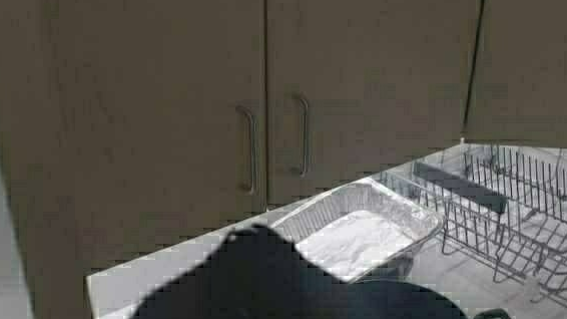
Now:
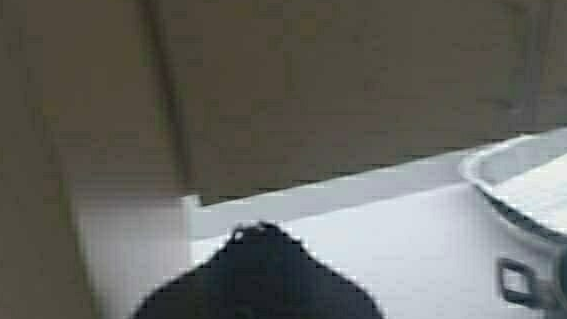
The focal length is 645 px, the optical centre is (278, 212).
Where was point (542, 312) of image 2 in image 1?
out of view
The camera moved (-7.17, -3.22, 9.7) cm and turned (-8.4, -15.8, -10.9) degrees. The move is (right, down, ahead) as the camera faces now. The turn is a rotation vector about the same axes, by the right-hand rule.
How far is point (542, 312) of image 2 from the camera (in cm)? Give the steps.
Same point in image 1: out of view, so can't triangulate
Depth ~ 82.7 cm
